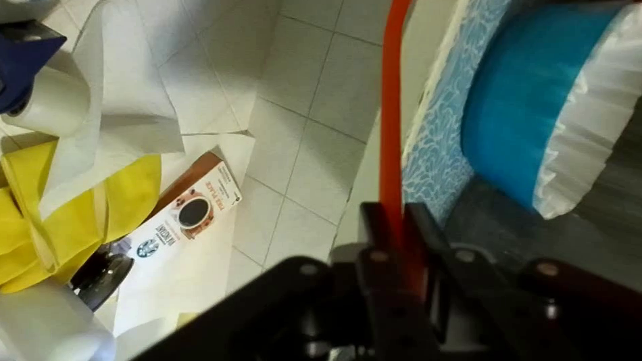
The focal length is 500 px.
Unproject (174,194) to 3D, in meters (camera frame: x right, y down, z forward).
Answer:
(-0.182, 0.017, 0.606)

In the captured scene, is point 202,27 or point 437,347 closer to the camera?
point 437,347

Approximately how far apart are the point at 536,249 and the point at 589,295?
23.1cm

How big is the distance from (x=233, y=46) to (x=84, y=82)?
214 mm

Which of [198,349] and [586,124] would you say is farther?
[586,124]

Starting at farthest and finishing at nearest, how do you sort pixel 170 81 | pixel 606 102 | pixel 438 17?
pixel 170 81 > pixel 606 102 > pixel 438 17

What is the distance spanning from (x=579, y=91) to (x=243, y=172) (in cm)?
52.3

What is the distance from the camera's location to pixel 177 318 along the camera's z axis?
758 millimetres

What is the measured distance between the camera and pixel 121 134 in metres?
0.481

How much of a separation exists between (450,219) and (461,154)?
0.055m

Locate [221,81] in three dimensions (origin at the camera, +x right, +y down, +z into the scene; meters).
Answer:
(-0.125, -0.124, 0.615)

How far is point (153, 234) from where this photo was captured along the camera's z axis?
60.8 centimetres

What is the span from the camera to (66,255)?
489 millimetres

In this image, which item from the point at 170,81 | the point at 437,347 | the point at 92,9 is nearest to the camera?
the point at 437,347

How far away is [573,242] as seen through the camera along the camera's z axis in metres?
0.330

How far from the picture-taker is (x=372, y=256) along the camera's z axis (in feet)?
0.421

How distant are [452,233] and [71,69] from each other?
0.356m

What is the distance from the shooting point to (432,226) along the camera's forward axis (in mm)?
149

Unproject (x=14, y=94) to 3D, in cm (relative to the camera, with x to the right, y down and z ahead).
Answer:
(-23.8, -6.7, 37.8)

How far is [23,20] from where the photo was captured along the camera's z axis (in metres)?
0.412

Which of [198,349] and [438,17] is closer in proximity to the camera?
[198,349]

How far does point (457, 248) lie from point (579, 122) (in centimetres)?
20.3

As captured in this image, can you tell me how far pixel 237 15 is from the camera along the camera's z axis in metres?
0.592
